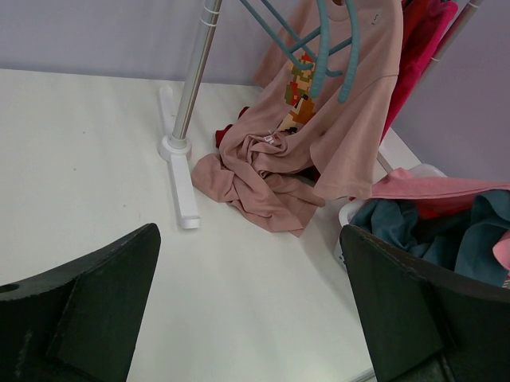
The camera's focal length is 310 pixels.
### What's the sideways correction so the jaws line up with the beige t-shirt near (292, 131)?
right by 6.2 cm

### How far forward is the beige t-shirt, measured from the fingertips along where the gripper points?
around 34.0 cm

